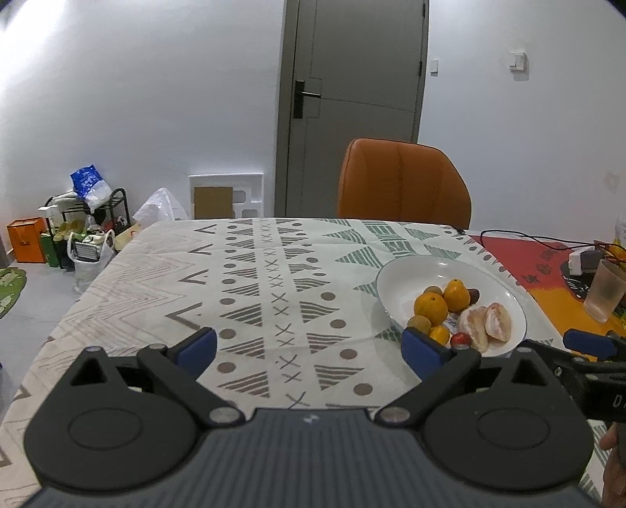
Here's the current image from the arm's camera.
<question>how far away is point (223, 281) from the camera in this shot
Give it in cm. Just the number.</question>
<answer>37.8</answer>
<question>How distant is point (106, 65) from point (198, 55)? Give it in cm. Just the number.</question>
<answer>64.3</answer>
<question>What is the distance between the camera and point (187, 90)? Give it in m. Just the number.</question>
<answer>1.378</answer>
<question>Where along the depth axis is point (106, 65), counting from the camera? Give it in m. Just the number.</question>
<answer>1.162</answer>
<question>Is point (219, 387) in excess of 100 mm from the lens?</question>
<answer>Yep</answer>
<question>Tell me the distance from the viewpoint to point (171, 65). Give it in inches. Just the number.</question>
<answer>50.2</answer>
